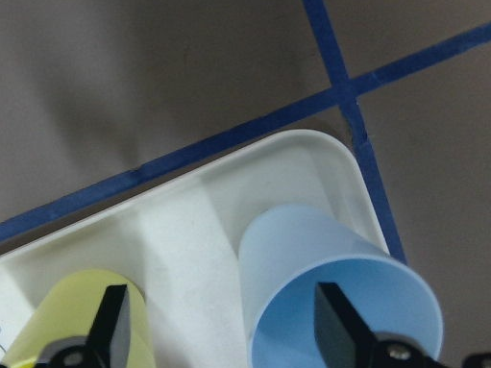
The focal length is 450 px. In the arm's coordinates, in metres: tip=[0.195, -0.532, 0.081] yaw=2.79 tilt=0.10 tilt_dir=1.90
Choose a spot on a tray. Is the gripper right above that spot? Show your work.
Tray: pixel (184, 219)
Spot straight below the gripper: (200, 220)
Error right in the picture ≈ -0.009 m
Error up in the picture ≈ 0.001 m
Picture right, in the arm's axes = (cos(yaw), sin(yaw)) = (cos(2.79), sin(2.79)) = (-0.939, 0.344)
Picture up, in the arm's axes = (-sin(yaw), cos(yaw)) = (-0.344, -0.939)
Move = error right · picture right + error up · picture up = -0.009 · (-0.939, 0.344) + 0.001 · (-0.344, -0.939) = (0.008, -0.004) m
Target = tip + move = (0.195, -0.532) + (0.008, -0.004) = (0.203, -0.536) m
Distance to move = √(0.008² + (-0.004)²) = 0.009 m
Lined up (within 0.02 m)? 0.009 < 0.02, so yes
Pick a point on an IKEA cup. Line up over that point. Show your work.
IKEA cup: pixel (299, 262)
Spot straight below the gripper: (200, 220)
Error right in the picture ≈ 0.030 m
Error up in the picture ≈ 0.010 m (measured in the arm's xy plane; from this camera angle, the point appears below the landing spot)
Picture right, in the arm's axes = (cos(yaw), sin(yaw)) = (cos(2.79), sin(2.79)) = (-0.939, 0.344)
Picture up, in the arm's axes = (-sin(yaw), cos(yaw)) = (-0.344, -0.939)
Move = error right · picture right + error up · picture up = 0.030 · (-0.939, 0.344) + 0.010 · (-0.344, -0.939) = (-0.032, 0.001) m
Target = tip + move = (0.195, -0.532) + (-0.032, 0.001) = (0.163, -0.531) m
Distance to move = √((-0.032)² + 0.001²) = 0.032 m
Lined up before the move (within 0.02 m)? 0.032 ≥ 0.02, so no
